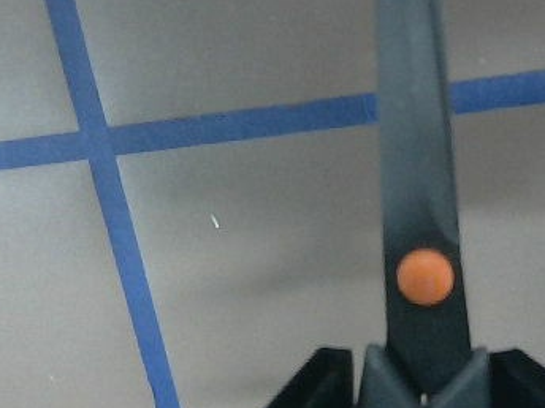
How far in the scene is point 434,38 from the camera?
13.4 centimetres

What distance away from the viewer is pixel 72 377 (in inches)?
11.33

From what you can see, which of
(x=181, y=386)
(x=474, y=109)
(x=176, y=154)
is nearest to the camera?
(x=474, y=109)

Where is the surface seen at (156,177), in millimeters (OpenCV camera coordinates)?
(-40, -9, 259)

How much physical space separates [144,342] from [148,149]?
72 mm

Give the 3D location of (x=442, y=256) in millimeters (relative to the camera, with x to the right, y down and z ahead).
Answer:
(31, 10, 133)

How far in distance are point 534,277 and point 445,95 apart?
12.4 centimetres

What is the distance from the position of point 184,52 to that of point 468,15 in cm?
9.2

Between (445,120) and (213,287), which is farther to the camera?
(213,287)

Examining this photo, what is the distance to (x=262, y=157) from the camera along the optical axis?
248mm

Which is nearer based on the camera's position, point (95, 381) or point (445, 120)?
point (445, 120)

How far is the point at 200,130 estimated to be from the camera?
0.822 feet

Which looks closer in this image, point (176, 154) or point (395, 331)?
point (395, 331)

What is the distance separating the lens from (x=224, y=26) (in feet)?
0.79

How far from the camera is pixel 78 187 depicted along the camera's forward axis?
0.27 metres

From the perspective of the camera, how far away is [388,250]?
138mm

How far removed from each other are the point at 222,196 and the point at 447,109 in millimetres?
132

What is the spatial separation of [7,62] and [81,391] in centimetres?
12.4

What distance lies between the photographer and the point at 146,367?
27.9cm

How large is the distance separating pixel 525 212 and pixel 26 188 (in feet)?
0.57

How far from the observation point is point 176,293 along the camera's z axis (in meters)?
0.27

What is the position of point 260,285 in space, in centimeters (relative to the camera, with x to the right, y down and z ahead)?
(-0.4, 2.9, 26.0)

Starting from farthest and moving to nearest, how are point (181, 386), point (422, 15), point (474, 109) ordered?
1. point (181, 386)
2. point (474, 109)
3. point (422, 15)
